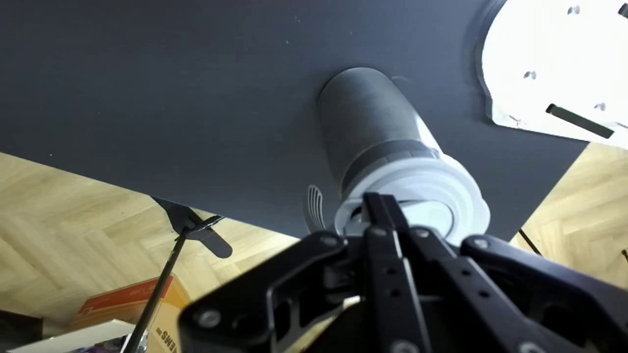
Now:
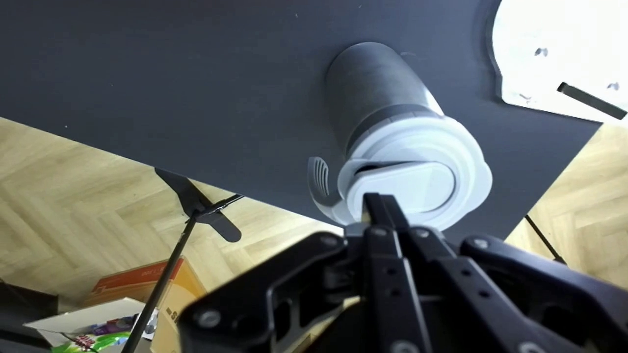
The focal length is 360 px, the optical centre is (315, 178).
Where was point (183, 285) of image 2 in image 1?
[173, 303]
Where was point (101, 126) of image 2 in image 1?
[88, 154]
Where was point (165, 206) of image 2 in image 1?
[153, 224]
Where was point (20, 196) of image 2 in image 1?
[2, 217]
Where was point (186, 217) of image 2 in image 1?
[176, 235]
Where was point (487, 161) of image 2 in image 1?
[479, 180]
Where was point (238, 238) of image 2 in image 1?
[229, 254]
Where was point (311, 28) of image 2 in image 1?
[302, 54]
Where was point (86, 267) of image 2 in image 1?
[72, 288]
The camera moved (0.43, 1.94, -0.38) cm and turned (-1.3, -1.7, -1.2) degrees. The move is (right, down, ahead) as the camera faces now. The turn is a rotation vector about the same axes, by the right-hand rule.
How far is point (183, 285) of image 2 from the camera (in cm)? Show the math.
Match in image 1: (173, 303)
Lens distortion: small
With the camera's turn undone = (173, 303) rotated by (1.3, 1.7, 1.2) degrees = (184, 290)
Disparity in y = 290 - 285 = 5 px, too small to triangulate
Depth ≈ 147.2 cm
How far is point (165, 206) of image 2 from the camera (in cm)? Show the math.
Match in image 1: (153, 224)
Lens distortion: small
With the camera's turn undone = (153, 224) rotated by (1.3, 1.7, 1.2) degrees = (165, 212)
Disparity in y = 212 - 206 = 6 px, too small to triangulate
Depth ≈ 139.9 cm
